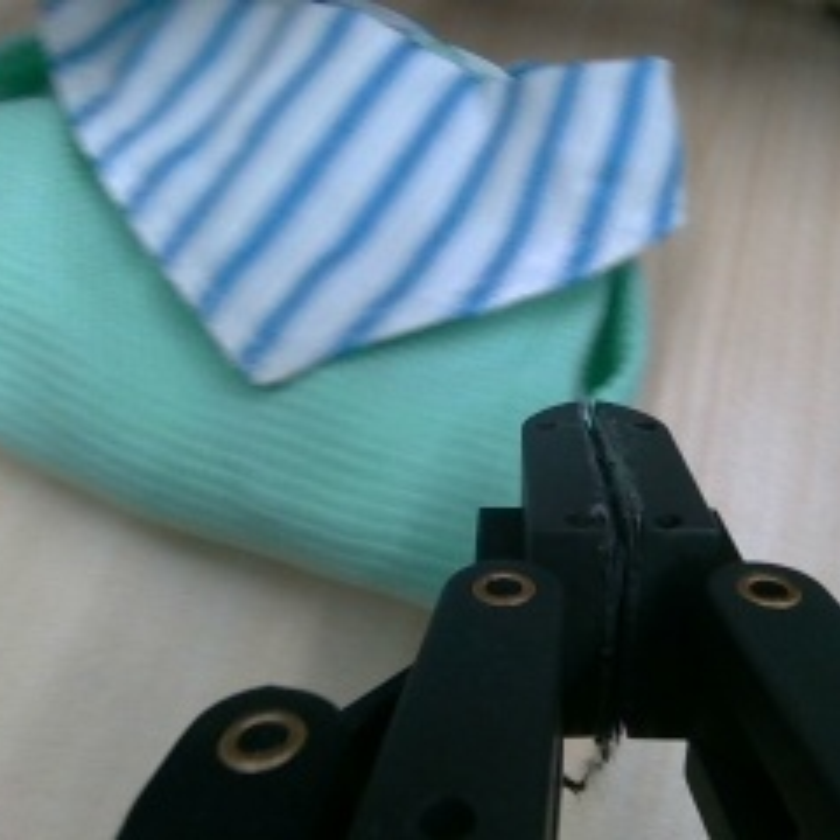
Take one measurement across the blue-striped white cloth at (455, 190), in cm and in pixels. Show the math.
Real size ≈ 11.2 cm
Opposite edges: (110, 190), (680, 190)
Size in pixels = 680 - 110 = 570 px
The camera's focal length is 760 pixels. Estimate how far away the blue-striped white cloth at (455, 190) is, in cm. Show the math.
Distance = focal length × real size / size in pixels = 760 × 11.2 / 570 = 14.9 cm
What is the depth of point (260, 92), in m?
0.156
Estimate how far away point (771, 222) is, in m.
0.202
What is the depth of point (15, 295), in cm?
13.5
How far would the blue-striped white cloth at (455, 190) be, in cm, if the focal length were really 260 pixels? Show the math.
Distance = focal length × real size / size in pixels = 260 × 11.2 / 570 = 5.1 cm
